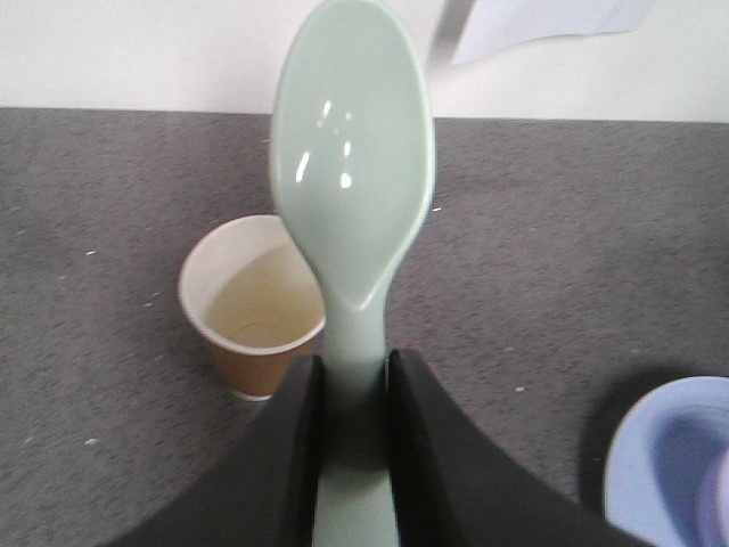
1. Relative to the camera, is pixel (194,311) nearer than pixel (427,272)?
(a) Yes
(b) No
a
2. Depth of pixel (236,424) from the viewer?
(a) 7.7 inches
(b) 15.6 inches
b
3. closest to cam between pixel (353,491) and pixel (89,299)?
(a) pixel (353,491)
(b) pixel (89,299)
a
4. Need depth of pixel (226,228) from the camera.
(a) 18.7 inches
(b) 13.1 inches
b
